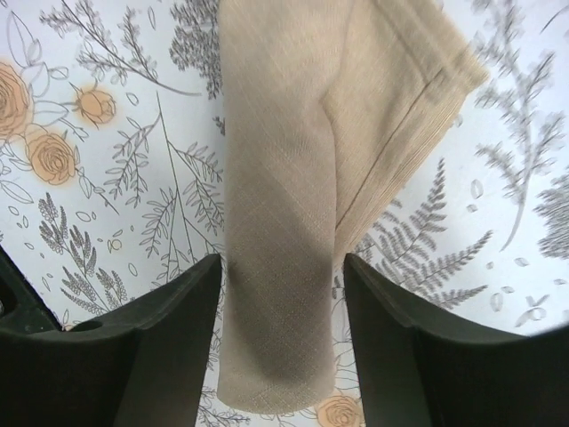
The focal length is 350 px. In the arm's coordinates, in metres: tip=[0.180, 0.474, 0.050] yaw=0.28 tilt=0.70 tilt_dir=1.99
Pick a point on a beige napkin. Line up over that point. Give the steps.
Beige napkin: at (344, 91)
Going straight down, the gripper lands at: (281, 262)
Error right in the image ≈ 0.025 m
Error up in the image ≈ 0.074 m
Image right, in the arm's axes = (cos(yaw), sin(yaw)) = (cos(0.28), sin(0.28)) = (0.961, 0.276)
Image up, in the arm's axes = (-sin(yaw), cos(yaw)) = (-0.276, 0.961)
Move = error right × image right + error up × image up = 0.025 × (0.961, 0.276) + 0.074 × (-0.276, 0.961) = (0.004, 0.078) m
Goal = tip + move = (0.180, 0.474) + (0.004, 0.078) = (0.184, 0.552) m
Distance to move = √(0.004² + 0.078²) = 0.078 m
Lined up before the move (within 0.02 m)? 0.078 ≥ 0.02, so no
